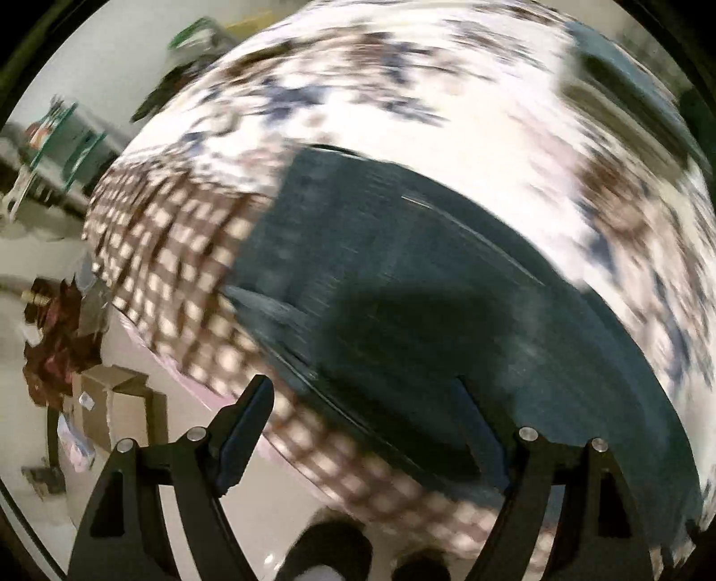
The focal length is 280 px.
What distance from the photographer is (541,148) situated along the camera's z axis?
22.2cm

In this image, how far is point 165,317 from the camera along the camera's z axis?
0.227 meters

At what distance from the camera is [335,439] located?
0.603ft

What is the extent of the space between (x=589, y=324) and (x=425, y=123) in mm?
255

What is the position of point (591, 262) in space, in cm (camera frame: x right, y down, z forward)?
(22.5, -3.9, 19.1)

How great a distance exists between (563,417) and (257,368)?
9.77 inches

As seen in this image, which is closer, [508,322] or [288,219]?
[508,322]

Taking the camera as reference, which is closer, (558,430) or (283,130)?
(558,430)

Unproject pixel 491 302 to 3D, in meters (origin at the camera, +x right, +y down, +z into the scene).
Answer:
(0.094, 0.000, 0.179)

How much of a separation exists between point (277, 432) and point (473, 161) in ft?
1.002

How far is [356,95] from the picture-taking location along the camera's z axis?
26.0 cm

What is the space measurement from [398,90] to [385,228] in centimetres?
21.8

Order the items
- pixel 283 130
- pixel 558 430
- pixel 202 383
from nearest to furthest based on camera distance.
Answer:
pixel 558 430 → pixel 202 383 → pixel 283 130

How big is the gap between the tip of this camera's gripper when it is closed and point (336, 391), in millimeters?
62

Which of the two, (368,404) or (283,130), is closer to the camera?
(368,404)

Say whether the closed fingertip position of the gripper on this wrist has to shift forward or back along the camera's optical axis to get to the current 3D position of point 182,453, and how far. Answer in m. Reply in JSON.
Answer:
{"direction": "back", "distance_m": 0.074}

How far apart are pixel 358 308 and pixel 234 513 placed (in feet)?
2.988

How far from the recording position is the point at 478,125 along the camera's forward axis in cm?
23.4

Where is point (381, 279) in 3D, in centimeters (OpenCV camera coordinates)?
(1.5, -1.5, 18.8)

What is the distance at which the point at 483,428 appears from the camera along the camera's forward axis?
0.077m

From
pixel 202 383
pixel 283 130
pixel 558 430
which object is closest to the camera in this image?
pixel 558 430

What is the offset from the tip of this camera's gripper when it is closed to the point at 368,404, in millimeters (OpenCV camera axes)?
(6, 35, 47)

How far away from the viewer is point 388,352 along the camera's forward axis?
17.9 cm

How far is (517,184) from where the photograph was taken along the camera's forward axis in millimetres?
214

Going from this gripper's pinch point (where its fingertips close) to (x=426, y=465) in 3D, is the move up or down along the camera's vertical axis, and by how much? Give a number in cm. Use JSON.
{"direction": "down", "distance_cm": 8.2}

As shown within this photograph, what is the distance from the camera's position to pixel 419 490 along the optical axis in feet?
0.548

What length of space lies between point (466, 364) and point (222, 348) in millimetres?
193
